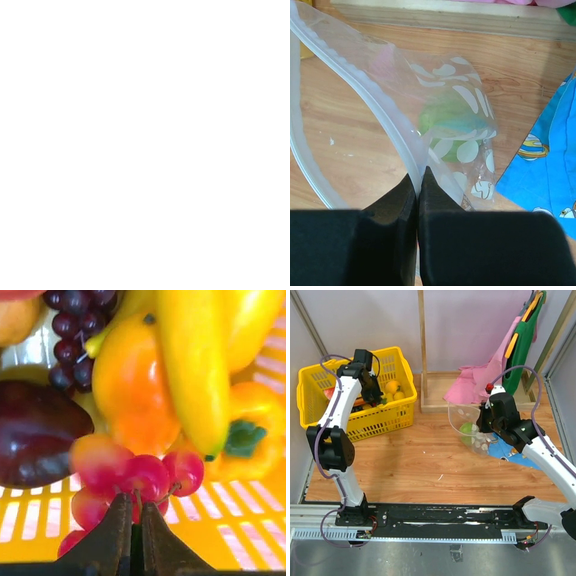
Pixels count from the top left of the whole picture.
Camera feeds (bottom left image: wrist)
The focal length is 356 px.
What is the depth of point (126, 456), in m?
0.17
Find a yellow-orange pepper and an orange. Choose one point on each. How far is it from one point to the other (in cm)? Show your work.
Yellow-orange pepper: pixel (252, 423), depth: about 23.7 cm
Orange: pixel (129, 377), depth: about 22.3 cm
Difference across the image: about 8.6 cm
Depth difference = 23.7 - 22.3 = 1.4 cm
Total distance = sqrt(difference across the image^2 + depth difference^2) = sqrt(8.6^2 + 1.4^2) = 8.7 cm
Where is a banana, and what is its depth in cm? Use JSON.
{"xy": [192, 332], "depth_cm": 18.6}
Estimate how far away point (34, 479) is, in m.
0.24
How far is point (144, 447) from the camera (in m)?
0.25
